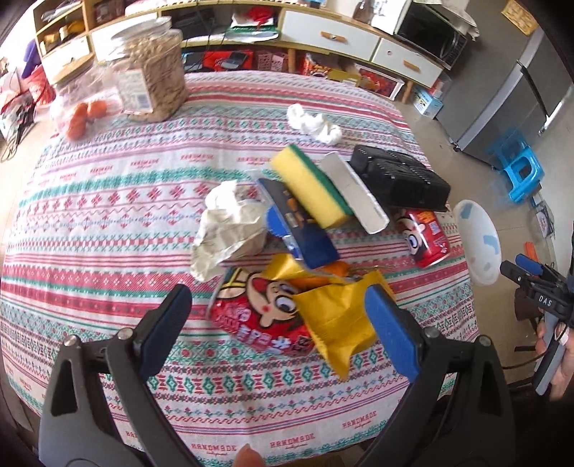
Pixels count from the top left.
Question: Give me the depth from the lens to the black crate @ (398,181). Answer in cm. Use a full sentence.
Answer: Looking through the camera, the black crate @ (398,181) is about 18.6 centimetres away.

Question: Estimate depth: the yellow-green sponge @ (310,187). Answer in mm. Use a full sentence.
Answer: The z-distance from the camera to the yellow-green sponge @ (310,187) is 190 millimetres.

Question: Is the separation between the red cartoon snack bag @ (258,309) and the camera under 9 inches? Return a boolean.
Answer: True

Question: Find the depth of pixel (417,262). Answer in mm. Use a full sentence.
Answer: In camera coordinates, pixel (417,262) has a depth of 215 millimetres.

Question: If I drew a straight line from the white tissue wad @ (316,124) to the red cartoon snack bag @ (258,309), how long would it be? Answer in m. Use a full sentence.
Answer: From the white tissue wad @ (316,124) to the red cartoon snack bag @ (258,309) it is 0.234 metres.

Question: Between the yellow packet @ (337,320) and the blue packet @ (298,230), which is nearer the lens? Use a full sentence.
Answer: Of the blue packet @ (298,230) and the yellow packet @ (337,320), the lower depth value goes to the yellow packet.

